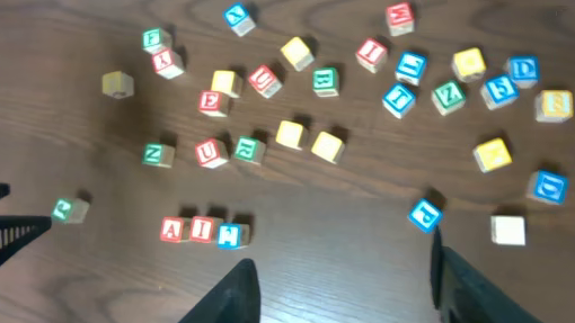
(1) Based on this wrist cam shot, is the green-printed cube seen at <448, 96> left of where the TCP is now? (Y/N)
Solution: N.
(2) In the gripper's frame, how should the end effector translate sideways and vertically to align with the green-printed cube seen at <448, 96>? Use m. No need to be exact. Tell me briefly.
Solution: Move 0.14 metres right and 0.06 metres down.
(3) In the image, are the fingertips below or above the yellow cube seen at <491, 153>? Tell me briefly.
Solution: The fingertips appear below the yellow cube seen at <491, 153> in the image.
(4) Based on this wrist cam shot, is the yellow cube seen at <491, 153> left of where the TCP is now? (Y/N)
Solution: N.
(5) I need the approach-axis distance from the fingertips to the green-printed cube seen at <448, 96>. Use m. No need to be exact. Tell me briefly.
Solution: Approximately 0.37 metres.
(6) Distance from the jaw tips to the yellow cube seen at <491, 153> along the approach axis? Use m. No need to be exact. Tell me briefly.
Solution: Still 0.32 metres.
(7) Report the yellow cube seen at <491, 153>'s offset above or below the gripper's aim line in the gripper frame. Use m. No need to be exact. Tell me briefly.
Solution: Move 0.12 metres down.
